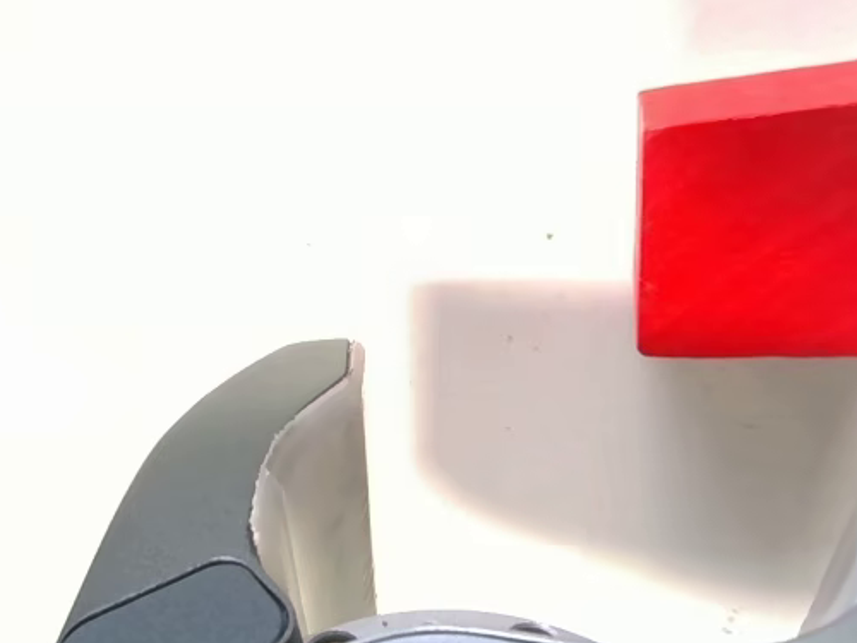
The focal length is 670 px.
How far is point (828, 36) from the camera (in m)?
0.12
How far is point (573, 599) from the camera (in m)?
0.21
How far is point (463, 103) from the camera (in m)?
0.14
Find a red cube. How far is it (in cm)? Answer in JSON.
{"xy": [775, 175], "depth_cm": 10.1}
